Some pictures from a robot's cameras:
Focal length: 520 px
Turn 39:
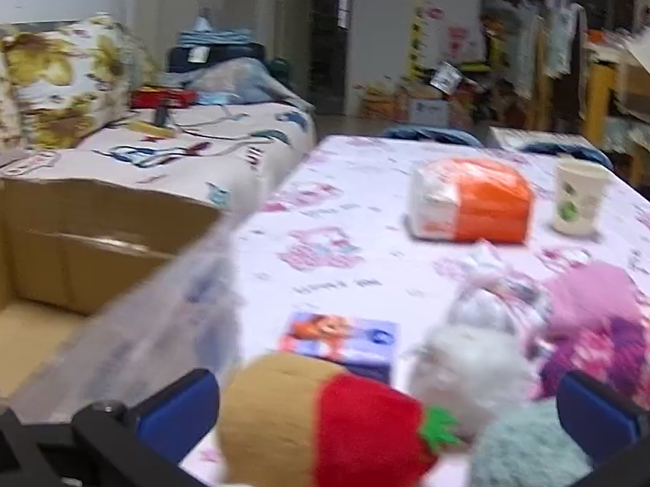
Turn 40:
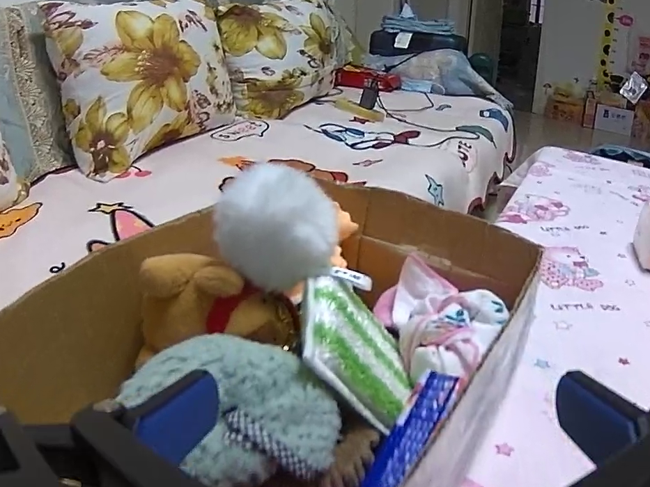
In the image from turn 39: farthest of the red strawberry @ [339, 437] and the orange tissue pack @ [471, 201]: The orange tissue pack.
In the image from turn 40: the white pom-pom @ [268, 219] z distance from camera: 23.7 cm.
